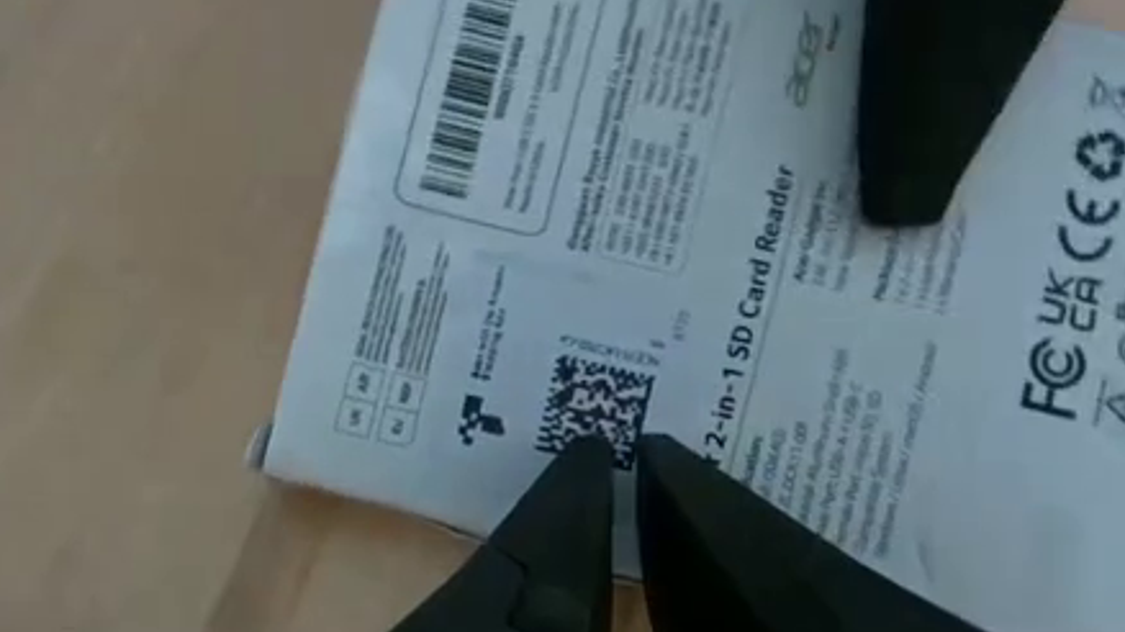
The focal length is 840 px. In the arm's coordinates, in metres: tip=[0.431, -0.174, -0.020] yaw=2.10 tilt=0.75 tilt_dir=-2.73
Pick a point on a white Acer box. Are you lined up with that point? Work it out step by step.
White Acer box: pixel (607, 271)
Going straight down, the gripper lands at: (612, 462)
Offset right in the image ≈ -0.004 m
Offset up in the image ≈ 0.017 m
Image right, in the arm's axes = (cos(yaw), sin(yaw)) = (cos(2.10), sin(2.10)) = (-0.505, 0.863)
Image up, in the arm's axes = (-sin(yaw), cos(yaw)) = (-0.863, -0.505)
Move = offset right × image right + offset up × image up = -0.004 × (-0.505, 0.863) + 0.017 × (-0.863, -0.505) = (-0.013, -0.012) m
Goal = tip + move = (0.431, -0.174) + (-0.013, -0.012) = (0.418, -0.186) m
Distance to move = √((-0.013)² + (-0.012)²) = 0.018 m
Lined up (within 0.02 m)? 0.018 < 0.02, so yes
